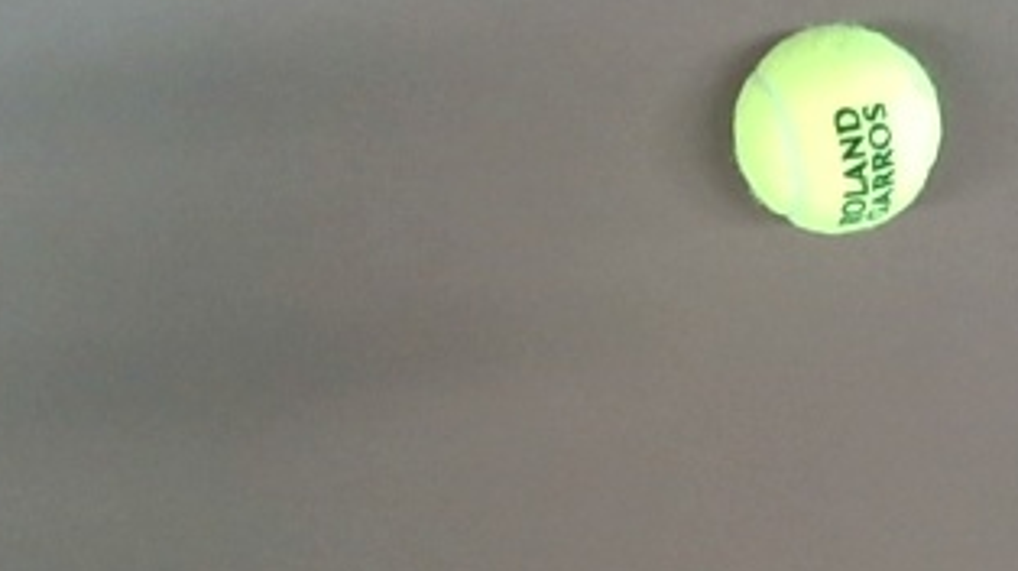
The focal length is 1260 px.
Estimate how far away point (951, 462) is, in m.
0.491
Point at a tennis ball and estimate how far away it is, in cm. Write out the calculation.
Pixel: (841, 128)
Endpoints: (734, 129), (938, 129)
Size in the image = 938 - 734 = 204 px
Real size ≈ 6.5 cm
Distance from the camera = focal length * real size / size in the image = 1260 * 6.5 / 204 = 40.1 cm
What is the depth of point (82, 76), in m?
0.450
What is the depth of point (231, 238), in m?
0.468
